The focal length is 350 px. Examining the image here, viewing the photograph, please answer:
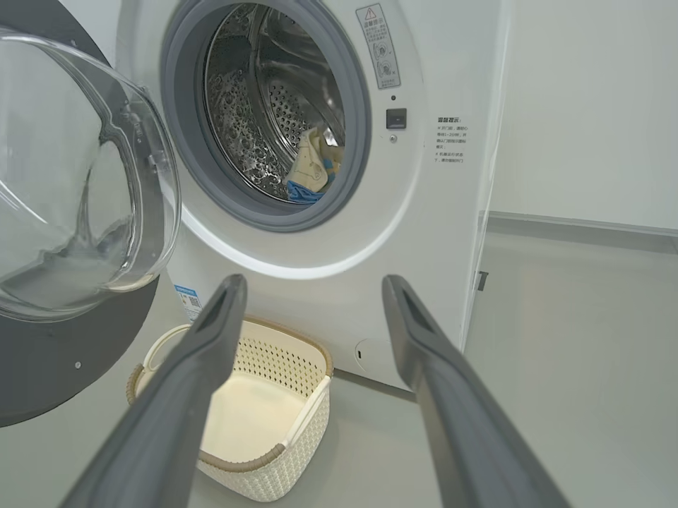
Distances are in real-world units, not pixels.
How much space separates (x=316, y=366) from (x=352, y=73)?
0.394 m

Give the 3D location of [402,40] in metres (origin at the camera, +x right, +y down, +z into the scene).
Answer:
(0.059, -0.203, 0.351)

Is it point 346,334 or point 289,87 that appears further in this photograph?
point 289,87

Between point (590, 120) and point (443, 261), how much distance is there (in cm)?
65.8

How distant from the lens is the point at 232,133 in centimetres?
65.0

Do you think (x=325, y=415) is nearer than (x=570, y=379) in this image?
Yes

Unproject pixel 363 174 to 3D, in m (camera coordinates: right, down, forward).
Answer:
(0.028, -0.096, 0.437)

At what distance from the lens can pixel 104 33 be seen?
1.514 feet

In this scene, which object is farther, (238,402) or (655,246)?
(655,246)

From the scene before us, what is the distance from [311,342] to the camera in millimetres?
524

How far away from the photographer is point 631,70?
30.24 inches

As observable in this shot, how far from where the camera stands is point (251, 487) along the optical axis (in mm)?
414

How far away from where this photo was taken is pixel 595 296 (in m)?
0.797

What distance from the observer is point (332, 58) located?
380 millimetres

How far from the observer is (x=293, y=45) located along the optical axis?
0.704m

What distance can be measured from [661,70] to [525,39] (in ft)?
0.881

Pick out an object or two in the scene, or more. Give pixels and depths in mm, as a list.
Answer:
- steel drum (265, 106): 799 mm

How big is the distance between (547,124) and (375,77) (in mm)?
666
